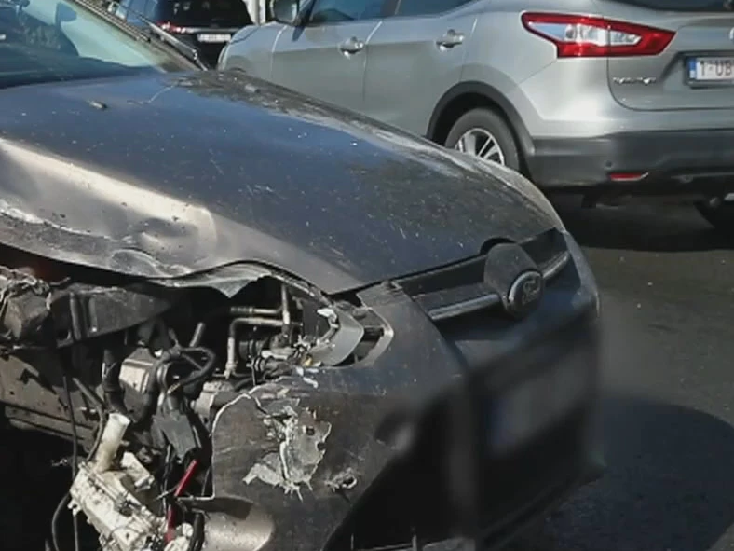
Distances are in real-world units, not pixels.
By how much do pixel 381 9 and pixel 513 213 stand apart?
6183 mm

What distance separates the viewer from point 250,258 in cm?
299

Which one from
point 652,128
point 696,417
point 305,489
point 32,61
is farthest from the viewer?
point 652,128

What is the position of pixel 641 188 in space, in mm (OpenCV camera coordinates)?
(1394, -444, 8114)

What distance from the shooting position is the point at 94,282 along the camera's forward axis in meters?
3.03

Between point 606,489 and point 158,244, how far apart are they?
213 centimetres

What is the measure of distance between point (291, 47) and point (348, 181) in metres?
7.04

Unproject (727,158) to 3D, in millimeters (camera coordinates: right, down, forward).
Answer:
(1833, -602, 8173)

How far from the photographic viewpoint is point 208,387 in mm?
2973

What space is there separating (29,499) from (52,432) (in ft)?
0.79

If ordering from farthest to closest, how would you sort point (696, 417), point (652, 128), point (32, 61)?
point (652, 128), point (696, 417), point (32, 61)

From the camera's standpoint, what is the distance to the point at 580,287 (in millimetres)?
3709

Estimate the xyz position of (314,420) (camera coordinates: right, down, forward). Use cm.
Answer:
(-10, 27, 288)

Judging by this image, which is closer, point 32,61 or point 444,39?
point 32,61

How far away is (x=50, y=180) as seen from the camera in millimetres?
3101

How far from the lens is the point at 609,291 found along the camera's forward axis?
7.48 meters

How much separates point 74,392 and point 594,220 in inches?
278

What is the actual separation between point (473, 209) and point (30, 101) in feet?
3.43

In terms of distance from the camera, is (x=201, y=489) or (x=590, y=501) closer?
(x=201, y=489)

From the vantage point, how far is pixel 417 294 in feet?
10.2

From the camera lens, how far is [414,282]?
3.10 metres

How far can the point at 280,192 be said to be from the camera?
3185 mm
